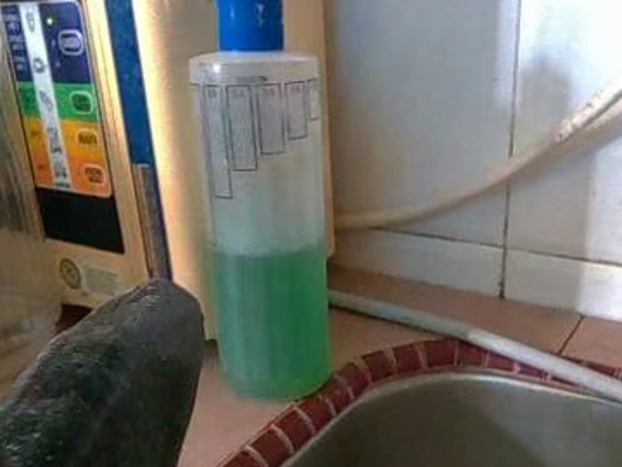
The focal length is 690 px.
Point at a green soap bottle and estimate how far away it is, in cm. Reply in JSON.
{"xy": [266, 199], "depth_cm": 32.3}
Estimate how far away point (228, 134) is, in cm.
31.2
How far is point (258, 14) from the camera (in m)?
0.309
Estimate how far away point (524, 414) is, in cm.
39.7
